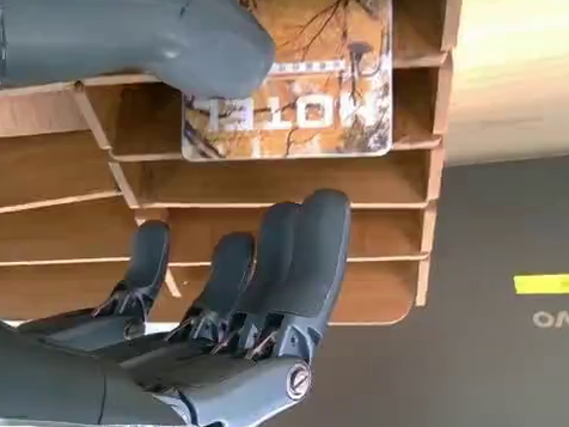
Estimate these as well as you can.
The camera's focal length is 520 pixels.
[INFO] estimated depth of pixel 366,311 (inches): 8.0
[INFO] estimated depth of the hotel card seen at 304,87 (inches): 5.2
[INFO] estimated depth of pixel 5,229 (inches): 8.4
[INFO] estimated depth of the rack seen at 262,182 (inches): 6.9
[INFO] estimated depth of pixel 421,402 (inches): 10.2
